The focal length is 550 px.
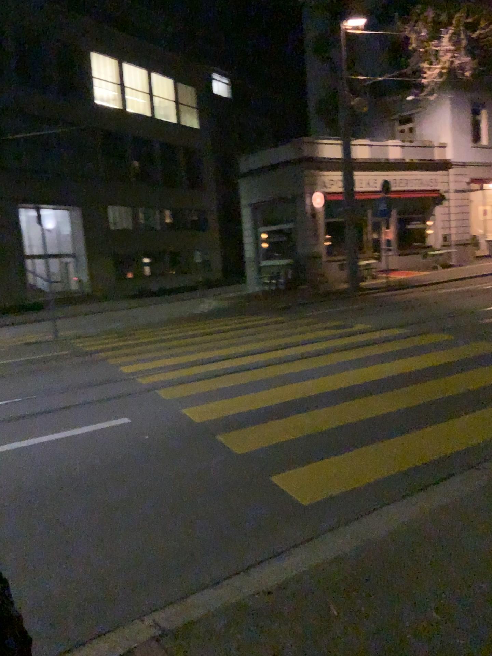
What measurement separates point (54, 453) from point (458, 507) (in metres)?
3.38

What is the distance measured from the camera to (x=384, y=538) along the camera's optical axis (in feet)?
10.5

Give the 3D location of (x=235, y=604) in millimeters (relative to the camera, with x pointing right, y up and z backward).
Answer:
(-44, -1363, -2633)

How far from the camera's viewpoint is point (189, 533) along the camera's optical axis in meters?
3.50

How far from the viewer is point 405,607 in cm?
249

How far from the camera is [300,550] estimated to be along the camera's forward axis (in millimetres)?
3170

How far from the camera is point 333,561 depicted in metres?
2.98

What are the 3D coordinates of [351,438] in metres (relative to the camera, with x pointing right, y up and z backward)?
(0.94, -1.04, -4.84)

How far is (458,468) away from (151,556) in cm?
236

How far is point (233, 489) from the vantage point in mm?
4066

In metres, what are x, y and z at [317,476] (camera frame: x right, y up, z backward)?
(0.55, -1.18, -4.16)

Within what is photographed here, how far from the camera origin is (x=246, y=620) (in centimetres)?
251

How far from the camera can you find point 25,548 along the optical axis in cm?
341

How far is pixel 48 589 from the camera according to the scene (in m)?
3.00
